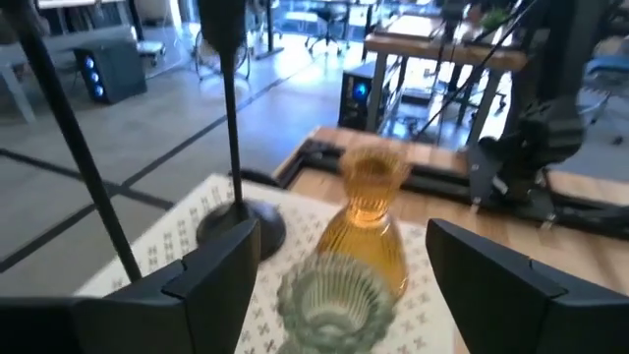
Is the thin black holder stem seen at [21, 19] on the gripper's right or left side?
Left
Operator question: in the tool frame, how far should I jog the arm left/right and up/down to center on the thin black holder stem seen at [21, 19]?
Left by 9.7 centimeters; up by 6.8 centimeters
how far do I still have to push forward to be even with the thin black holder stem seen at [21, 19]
0.7 centimeters
